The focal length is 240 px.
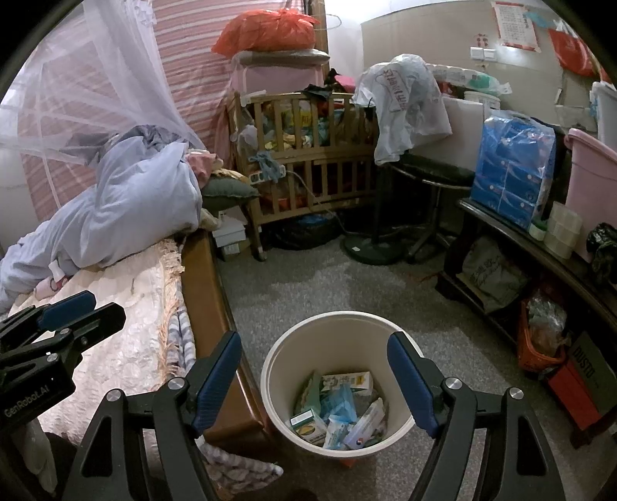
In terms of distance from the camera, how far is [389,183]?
115.1cm

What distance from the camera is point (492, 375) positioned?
0.600 meters

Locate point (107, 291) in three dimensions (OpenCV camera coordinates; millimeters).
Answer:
(-475, 44, 405)

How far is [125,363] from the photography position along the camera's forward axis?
249mm

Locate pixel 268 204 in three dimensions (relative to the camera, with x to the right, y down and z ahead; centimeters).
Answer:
(-20.5, -33.6, 113.1)

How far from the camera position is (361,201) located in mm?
1269

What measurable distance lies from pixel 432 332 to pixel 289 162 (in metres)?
0.951

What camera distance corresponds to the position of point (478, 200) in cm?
66.7

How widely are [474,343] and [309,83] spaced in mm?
1501

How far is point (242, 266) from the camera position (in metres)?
1.196

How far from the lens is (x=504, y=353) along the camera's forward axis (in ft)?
2.120

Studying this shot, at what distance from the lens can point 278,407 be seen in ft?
1.131

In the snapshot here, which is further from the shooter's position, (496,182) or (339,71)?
(339,71)

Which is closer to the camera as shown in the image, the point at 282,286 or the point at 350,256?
the point at 282,286

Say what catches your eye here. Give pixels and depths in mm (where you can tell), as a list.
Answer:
- white round trash bin (278,370): 385 mm
- wooden crib (309,154): 1027 mm
- fan stand (370,247): 1216 mm
- low shelf (521,247)

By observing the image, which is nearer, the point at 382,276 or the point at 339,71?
the point at 382,276

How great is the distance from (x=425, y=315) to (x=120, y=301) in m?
0.995

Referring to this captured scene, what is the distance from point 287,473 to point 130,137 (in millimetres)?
1030
